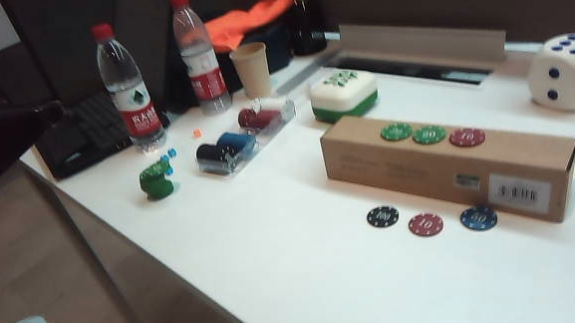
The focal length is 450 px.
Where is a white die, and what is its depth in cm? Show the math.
Pixel: (562, 75)
Edges: (562, 35), (562, 109)
Span in the image = 109 - 35 = 74 px
Physical span ≈ 10.5 cm
Distance = focal length · physical span / span in the image = 450 · 10.5 / 74 = 63.9 cm
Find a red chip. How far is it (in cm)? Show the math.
Pixel: (428, 224)
Edges: (409, 224), (442, 224)
Span in the image = 442 - 409 = 33 px
Physical span ≈ 3.7 cm
Distance = focal length · physical span / span in the image = 450 · 3.7 / 33 = 50.5 cm
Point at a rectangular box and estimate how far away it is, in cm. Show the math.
Pixel: (518, 172)
Edges: (323, 152), (571, 180)
Span in the image = √((571 - 323)² + (180 - 152)²) = 250 px
Physical span ≈ 28.9 cm
Distance = focal length · physical span / span in the image = 450 · 28.9 / 250 = 52.0 cm
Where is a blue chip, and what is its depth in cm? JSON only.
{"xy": [480, 217], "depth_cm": 51.5}
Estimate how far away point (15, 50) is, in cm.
247.1
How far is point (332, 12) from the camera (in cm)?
105.2
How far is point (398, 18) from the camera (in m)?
0.94
